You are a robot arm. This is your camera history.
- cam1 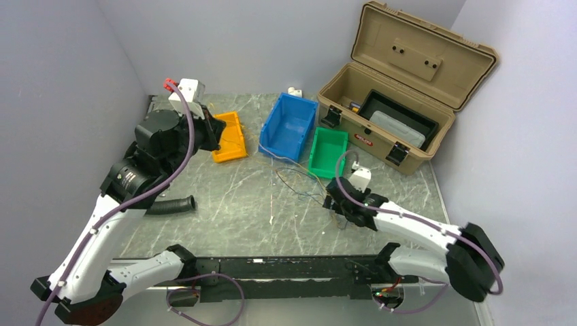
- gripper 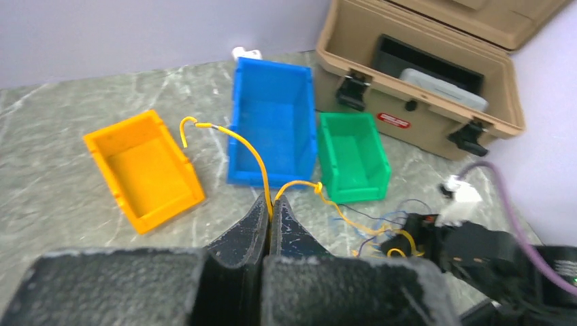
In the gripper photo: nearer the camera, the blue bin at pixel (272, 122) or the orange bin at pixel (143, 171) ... orange bin
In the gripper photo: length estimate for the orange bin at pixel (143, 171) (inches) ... 7.3
